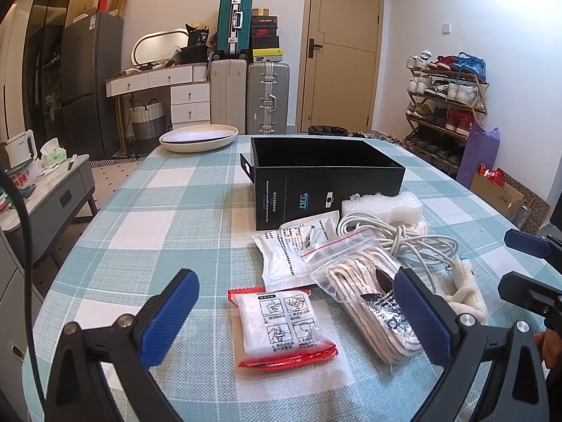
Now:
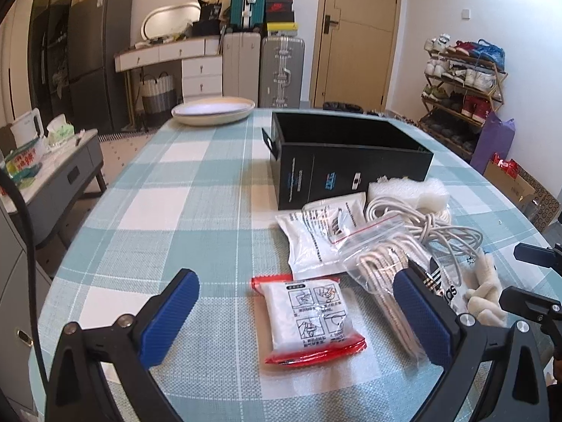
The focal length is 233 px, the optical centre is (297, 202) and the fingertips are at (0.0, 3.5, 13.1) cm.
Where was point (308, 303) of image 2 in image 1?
[277, 311]
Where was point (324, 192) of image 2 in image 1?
[299, 212]
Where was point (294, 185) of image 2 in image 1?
[269, 206]
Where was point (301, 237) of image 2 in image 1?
[274, 253]
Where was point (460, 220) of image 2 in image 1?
[437, 231]
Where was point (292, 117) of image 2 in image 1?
[268, 142]
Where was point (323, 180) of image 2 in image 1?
[297, 200]
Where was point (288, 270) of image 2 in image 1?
[262, 283]
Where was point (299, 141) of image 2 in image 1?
[273, 164]
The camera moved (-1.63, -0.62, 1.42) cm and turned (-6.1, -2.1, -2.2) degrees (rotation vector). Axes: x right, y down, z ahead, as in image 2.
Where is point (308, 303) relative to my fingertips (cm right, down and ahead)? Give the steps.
In image 1: (277, 311)
Lens distortion: too large to triangulate
Depth ≈ 13.2 cm
Right of the camera ≈ 0.7 cm
Down from the camera ≈ 6.1 cm
Offset = (right, down, depth) - fingertips = (0.7, 6.1, 13.2) - (0.0, 3.5, 13.1) = (0.7, 2.6, 0.1) cm
Between the fingers? no
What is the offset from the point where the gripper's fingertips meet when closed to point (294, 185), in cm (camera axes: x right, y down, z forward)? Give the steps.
In image 1: (269, 206)
Lens distortion: small
With the camera's turn undone = (269, 206) rotated by (6.1, 2.1, 2.2) degrees = (278, 180)
Shift in x = 278 - 294 = -16 px
Pixels from centre = 278 - 297 = -19 px
Depth = (focal length × move right - pixels from centre × move ahead) / shift = (233 × (-1.63) - (-19) × 1.42) / (-16) = (-379.79 - (-26.98)) / (-16) = -352.81 / (-16) = 22.1 cm
Right of the camera = (x - centre x) × depth / focal length = (294 - 297) × 22.1 / 233 = -0.3 cm
Down from the camera = (y - centre y) × depth / focal length = (185 - 202) × 22.1 / 233 = -1.6 cm
Offset = (right, down, depth) - fingertips = (-0.3, -1.6, 22.1) - (0.0, 3.5, 13.1) = (-0.3, -5.1, 9.0) cm
Between the fingers? no
